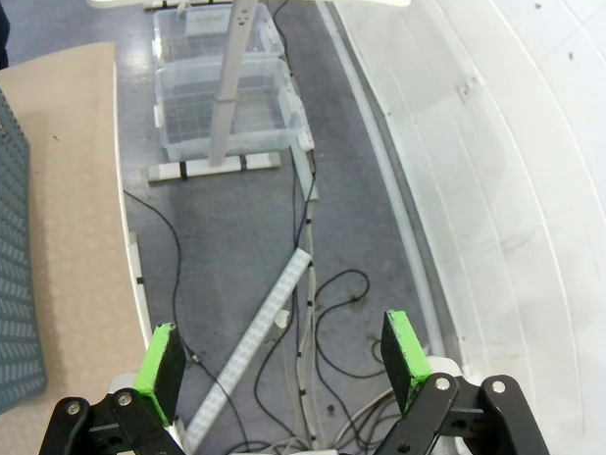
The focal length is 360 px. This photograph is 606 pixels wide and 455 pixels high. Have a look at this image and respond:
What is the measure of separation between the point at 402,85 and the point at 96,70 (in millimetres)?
1266

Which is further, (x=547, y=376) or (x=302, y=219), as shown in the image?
(x=302, y=219)

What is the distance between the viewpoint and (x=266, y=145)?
4.388 feet

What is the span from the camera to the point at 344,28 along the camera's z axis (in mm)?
1667

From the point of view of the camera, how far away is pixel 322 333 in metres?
1.212

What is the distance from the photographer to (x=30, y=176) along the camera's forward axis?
11.85 inches

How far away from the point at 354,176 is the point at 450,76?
1.851ft

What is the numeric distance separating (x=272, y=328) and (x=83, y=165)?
3.098 feet

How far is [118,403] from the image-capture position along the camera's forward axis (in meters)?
0.080

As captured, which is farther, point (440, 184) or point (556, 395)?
point (440, 184)

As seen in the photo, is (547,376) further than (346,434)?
No

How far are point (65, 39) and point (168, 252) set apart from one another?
1.231 m

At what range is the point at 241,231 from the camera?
49.10 inches

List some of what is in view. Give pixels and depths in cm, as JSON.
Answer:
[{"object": "worktop", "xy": [66, 187], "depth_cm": 30.9}, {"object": "grey lattice basket", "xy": [6, 237], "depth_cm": 22.9}]

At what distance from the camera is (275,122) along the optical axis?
1.434 metres

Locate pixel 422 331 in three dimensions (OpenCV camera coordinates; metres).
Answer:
(0.474, 0.413, 1.323)

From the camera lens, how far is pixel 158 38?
4.334 ft

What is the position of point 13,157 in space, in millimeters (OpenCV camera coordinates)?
(-278, -70, 257)
